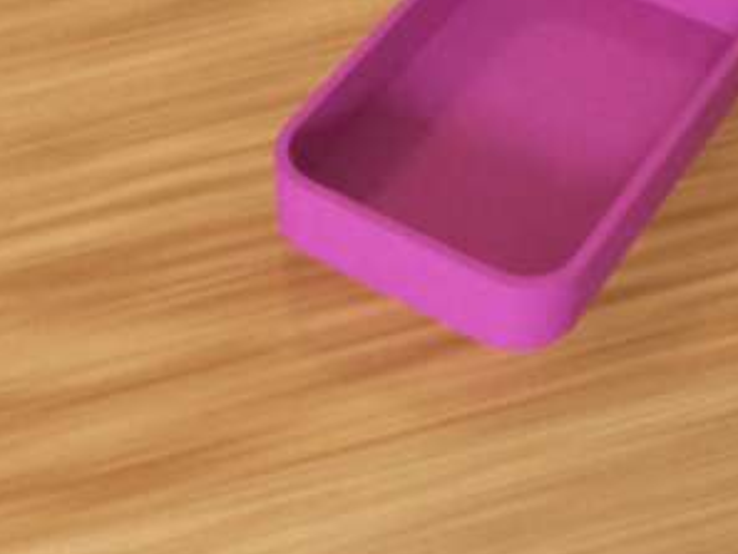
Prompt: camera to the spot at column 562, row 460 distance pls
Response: 35.0 cm

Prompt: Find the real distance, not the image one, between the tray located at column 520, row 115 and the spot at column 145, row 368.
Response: 12.0 cm

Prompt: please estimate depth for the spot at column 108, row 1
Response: 41.2 cm

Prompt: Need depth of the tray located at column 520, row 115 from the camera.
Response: 37.8 cm

